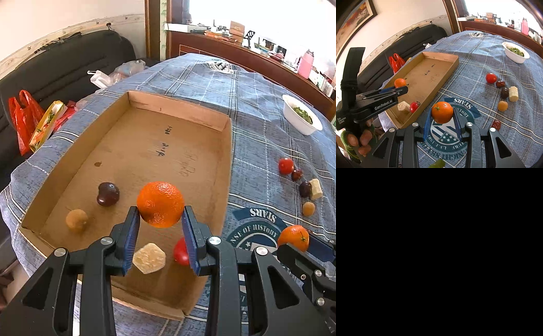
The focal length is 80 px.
Seen from the camera, the yellow ball at (x=502, y=106) lies at a depth of 14.0 centimetres.
In this image, the depth of the tomato at (x=491, y=78) is roughly 19.2 centimetres.
From where the picture was taken, the bench at (x=484, y=67) is about 24.8 centimetres away.
The point at (x=452, y=22) sits deeper in the scene than the point at (x=457, y=84), by 82.0 centimetres.
Relative to the camera, the point at (x=432, y=127) sits at a depth of 17.6 centimetres.
The depth of the point at (x=491, y=63) is 24.9 centimetres.
